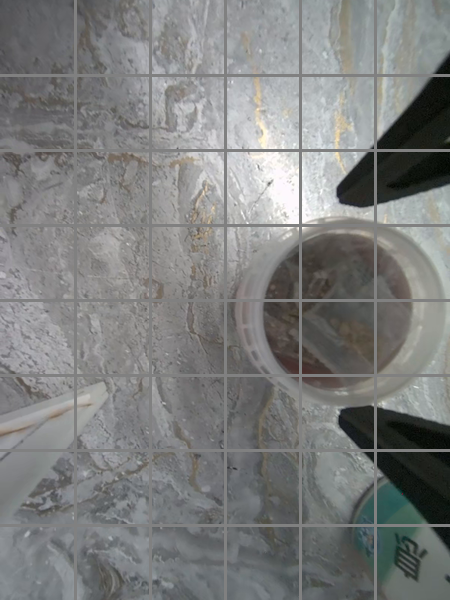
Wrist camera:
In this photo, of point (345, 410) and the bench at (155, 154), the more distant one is the bench at (155, 154).
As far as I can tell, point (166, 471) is 147 mm from the camera.
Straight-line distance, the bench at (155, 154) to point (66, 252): 72 mm.
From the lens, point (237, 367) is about 152 mm away.
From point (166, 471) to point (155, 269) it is 121 mm.
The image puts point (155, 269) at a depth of 144 mm.
